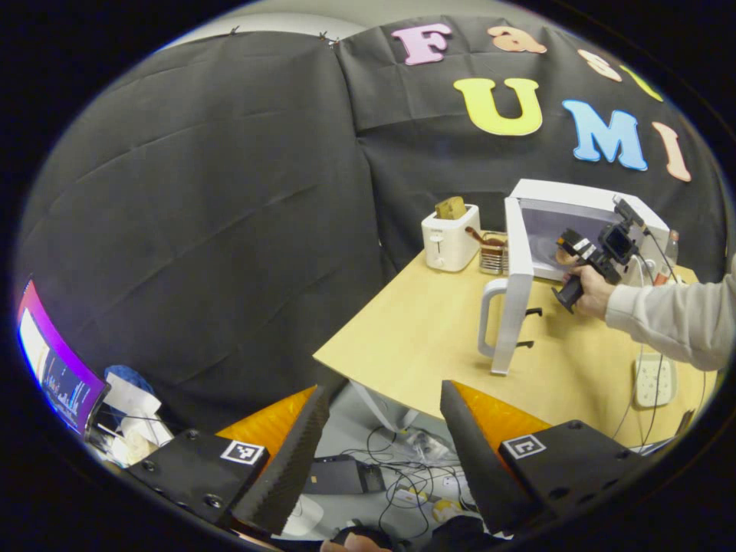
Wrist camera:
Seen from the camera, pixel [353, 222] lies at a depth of 106.6 centimetres.
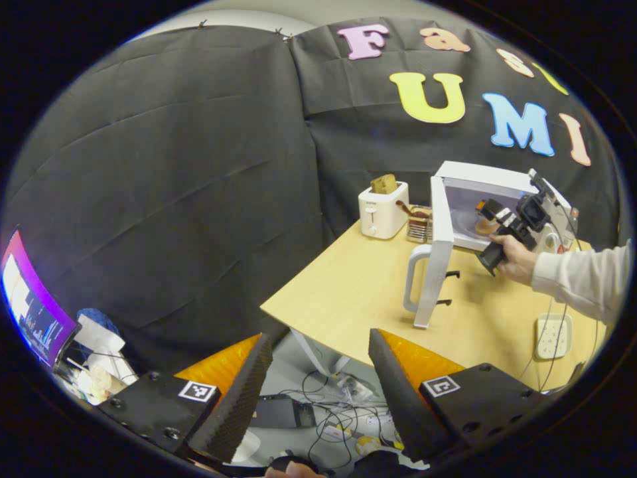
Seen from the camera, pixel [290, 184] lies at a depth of 101.1 centimetres.
